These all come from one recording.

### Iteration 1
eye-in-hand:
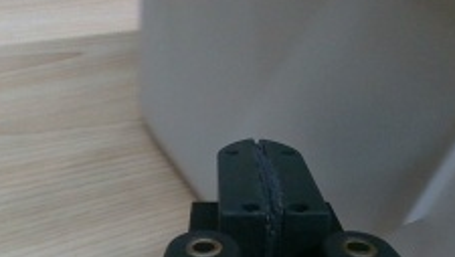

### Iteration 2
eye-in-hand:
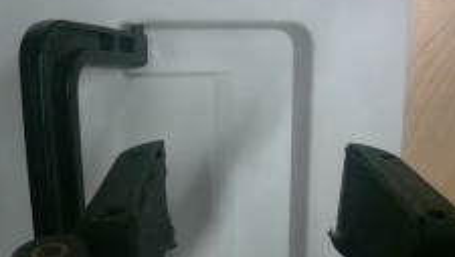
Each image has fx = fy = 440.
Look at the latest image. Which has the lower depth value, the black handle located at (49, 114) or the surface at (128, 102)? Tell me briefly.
Going with the black handle located at (49, 114).
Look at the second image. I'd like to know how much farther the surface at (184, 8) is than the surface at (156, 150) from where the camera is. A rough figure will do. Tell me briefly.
Close to 31 millimeters.
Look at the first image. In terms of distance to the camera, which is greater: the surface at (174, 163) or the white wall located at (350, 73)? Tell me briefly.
The surface at (174, 163).
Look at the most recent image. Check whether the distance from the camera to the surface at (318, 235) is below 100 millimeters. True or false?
false
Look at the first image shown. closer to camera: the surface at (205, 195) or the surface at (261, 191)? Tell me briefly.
Should be the surface at (261, 191).
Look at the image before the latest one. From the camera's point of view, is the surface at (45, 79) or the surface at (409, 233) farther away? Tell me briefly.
Probably the surface at (45, 79).
